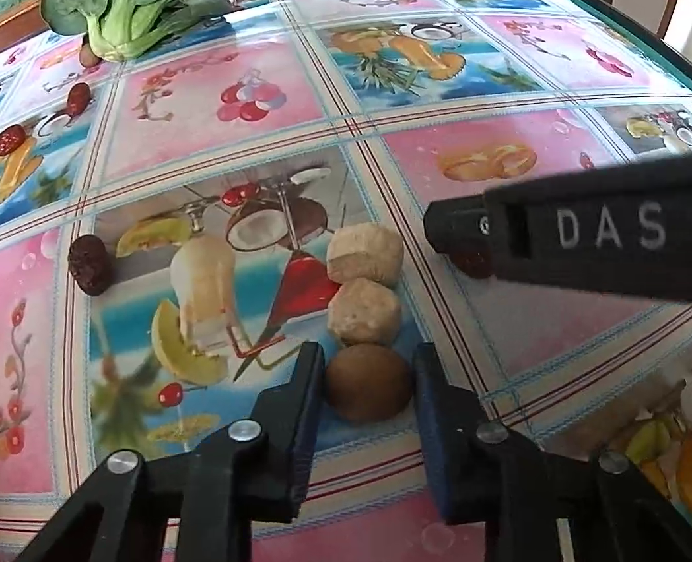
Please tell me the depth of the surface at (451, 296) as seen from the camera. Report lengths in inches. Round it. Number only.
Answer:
6
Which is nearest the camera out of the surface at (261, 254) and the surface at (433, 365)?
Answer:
surface at (433, 365)
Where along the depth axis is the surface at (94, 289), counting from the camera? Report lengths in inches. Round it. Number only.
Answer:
6
